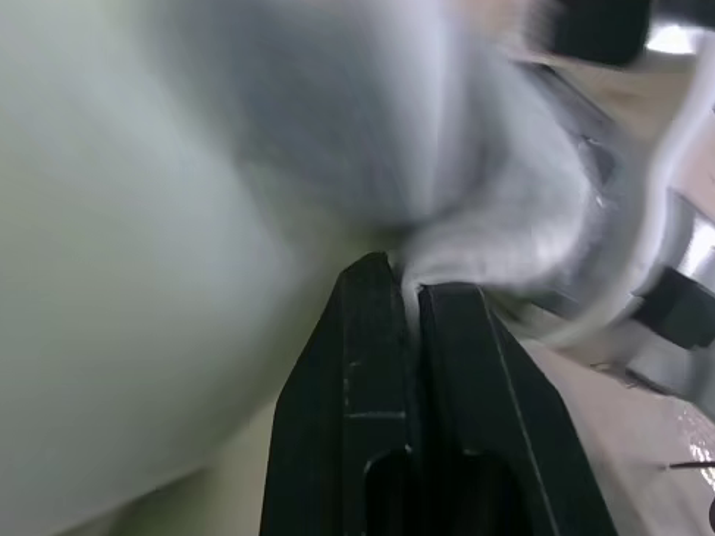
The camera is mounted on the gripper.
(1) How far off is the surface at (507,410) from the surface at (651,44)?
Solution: About 0.086 metres
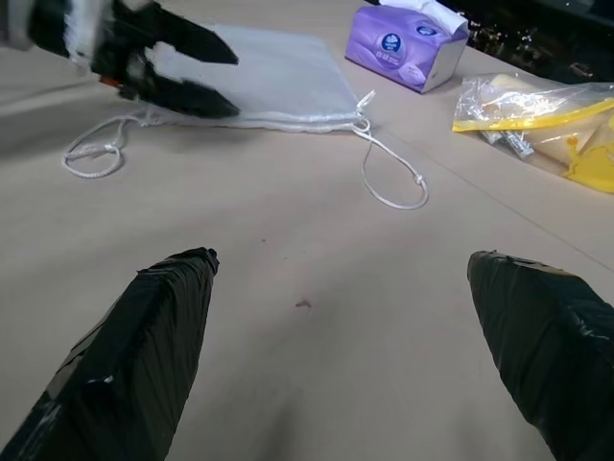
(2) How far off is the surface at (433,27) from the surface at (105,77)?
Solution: About 0.359 metres
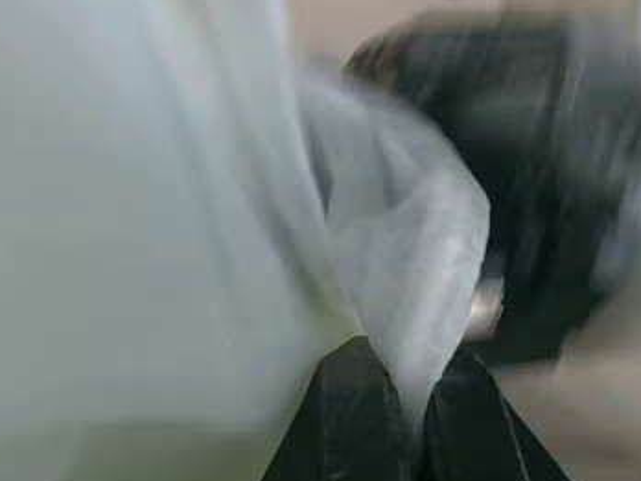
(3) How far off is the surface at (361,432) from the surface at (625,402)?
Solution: About 0.171 metres
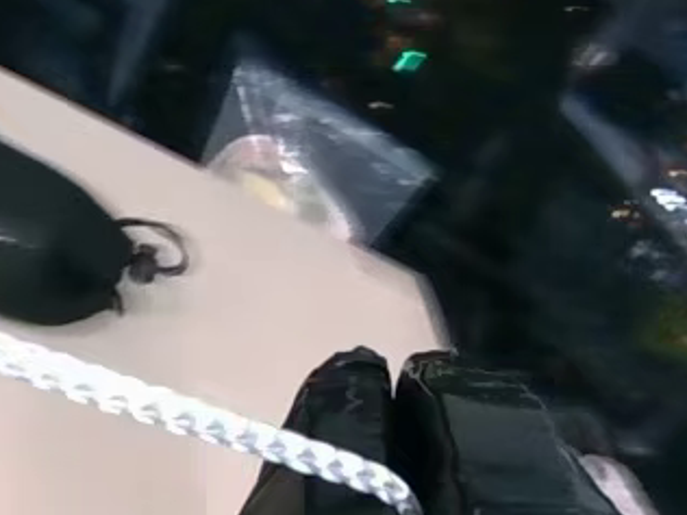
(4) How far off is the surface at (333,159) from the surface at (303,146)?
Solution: About 0.040 metres
